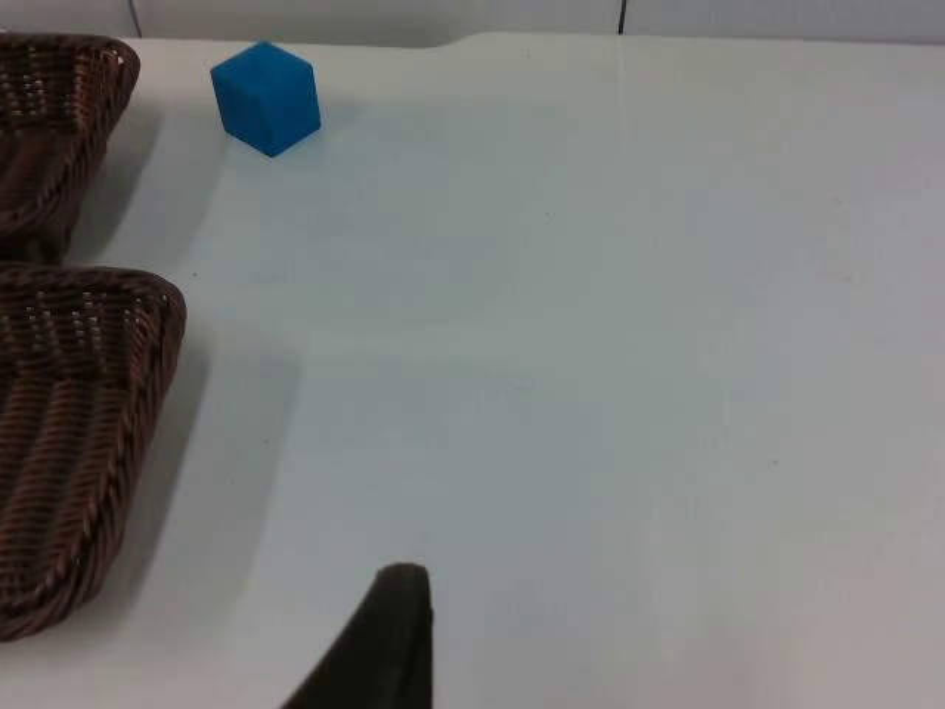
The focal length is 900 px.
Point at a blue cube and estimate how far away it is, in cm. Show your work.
Pixel: (266, 96)
Edges: (223, 123), (313, 73)
Apparent size = √((313 − 223)² + (123 − 73)²) = 103 px
Actual size ≈ 7.4 cm
Depth = focal length × actual size ÷ apparent size = 900 × 7.4 ÷ 103 = 64.7 cm
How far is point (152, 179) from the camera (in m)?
0.61
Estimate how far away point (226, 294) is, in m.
0.54
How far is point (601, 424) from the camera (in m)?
0.48
